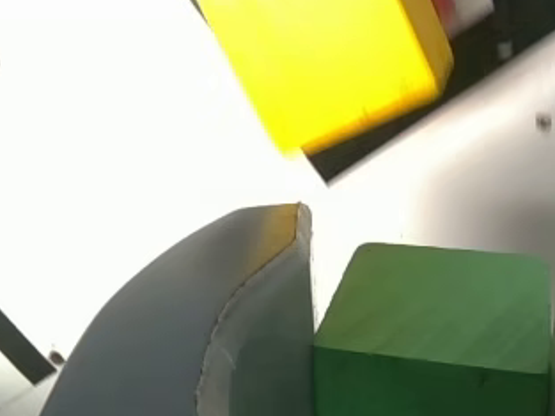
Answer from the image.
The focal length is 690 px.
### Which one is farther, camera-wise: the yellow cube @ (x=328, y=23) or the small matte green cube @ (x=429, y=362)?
the yellow cube

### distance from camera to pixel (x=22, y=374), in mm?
337 millimeters

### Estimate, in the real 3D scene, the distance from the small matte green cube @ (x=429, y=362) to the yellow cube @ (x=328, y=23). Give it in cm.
7.5 centimeters

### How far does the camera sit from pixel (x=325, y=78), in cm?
15.3 centimeters

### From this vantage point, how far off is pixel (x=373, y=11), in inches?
5.7 inches

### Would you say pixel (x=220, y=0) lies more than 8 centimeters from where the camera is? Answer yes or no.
yes

